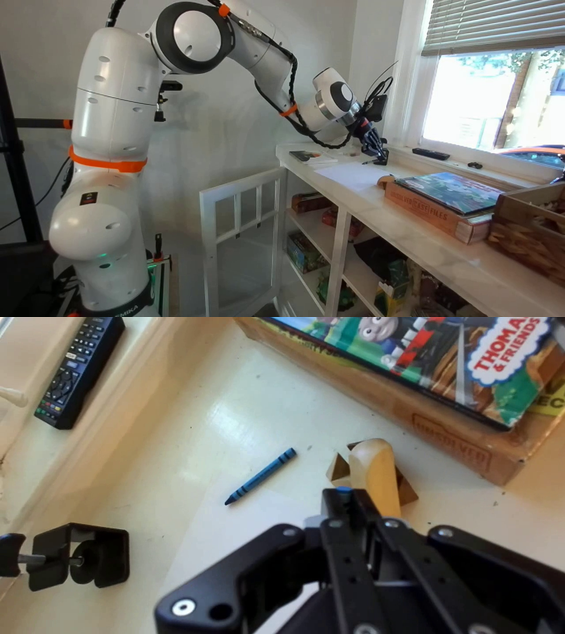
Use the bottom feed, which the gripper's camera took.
Let me know the depth of point x=327, y=442. (in millimeters) Return JSON.
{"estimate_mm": 294}
Let me know the depth of the top box at x=423, y=355. (in millimeters) Return JSON.
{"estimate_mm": 212}
Let me know the depth of point x=116, y=343. (in millimeters) Return JSON.
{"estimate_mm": 336}
Let me know the depth of point x=64, y=492. (in millimeters) Return JSON.
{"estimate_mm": 377}
Let me know the depth of point x=378, y=454. (in millimeters) Return JSON.
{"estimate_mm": 227}
Let me know the depth of point x=187, y=433. (in millimeters) Return JSON.
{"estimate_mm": 367}
does point x=114, y=380 sit further than 660 mm away from the lens
Return JSON.
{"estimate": false}
